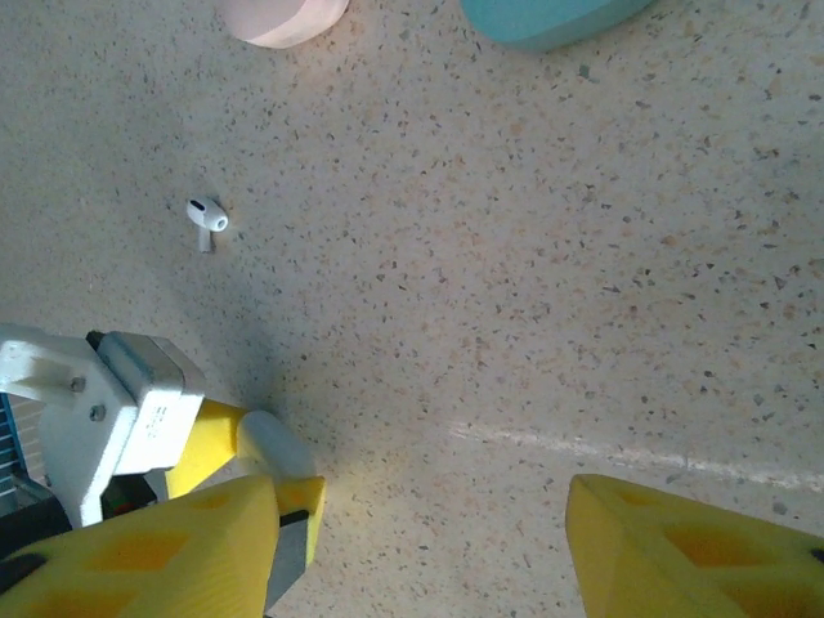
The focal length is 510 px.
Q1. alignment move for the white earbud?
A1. left: 11.2 cm, up: 0.1 cm

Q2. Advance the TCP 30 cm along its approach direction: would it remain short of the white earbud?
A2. no

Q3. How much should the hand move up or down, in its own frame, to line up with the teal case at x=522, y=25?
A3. up: 8.3 cm

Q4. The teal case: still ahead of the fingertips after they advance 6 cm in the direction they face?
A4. yes

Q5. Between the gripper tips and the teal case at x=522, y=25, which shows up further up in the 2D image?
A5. the teal case at x=522, y=25

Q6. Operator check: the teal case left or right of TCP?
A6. right

